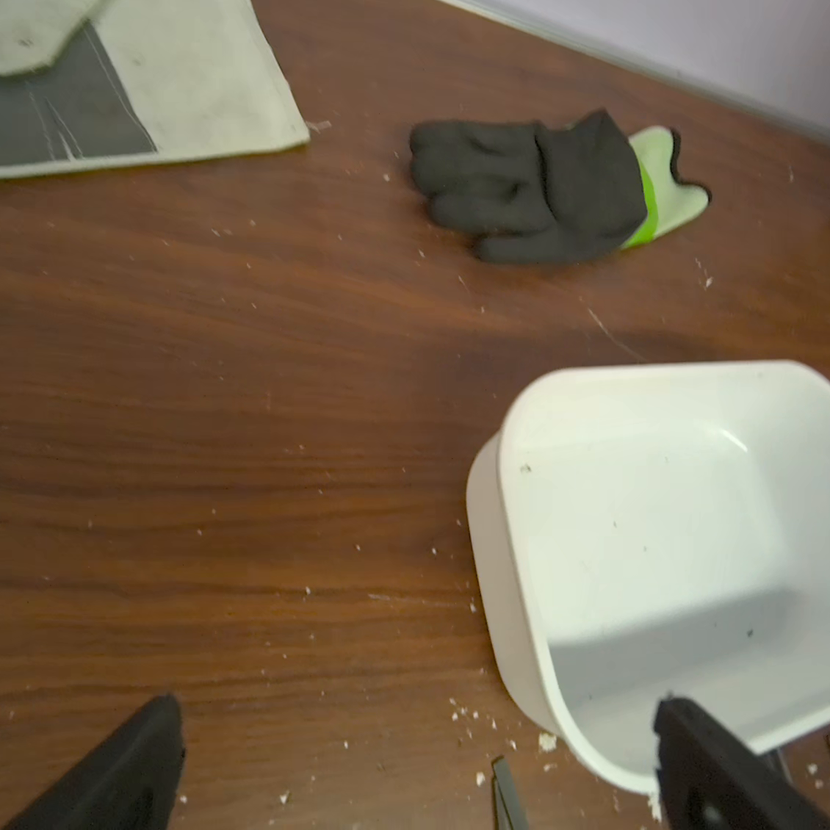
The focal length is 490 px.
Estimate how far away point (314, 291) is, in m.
0.27
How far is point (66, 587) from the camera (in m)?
0.20
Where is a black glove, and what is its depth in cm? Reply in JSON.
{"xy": [536, 189], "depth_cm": 32.5}
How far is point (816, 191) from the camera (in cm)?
47.9
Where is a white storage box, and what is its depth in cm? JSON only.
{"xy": [693, 549], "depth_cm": 30.0}
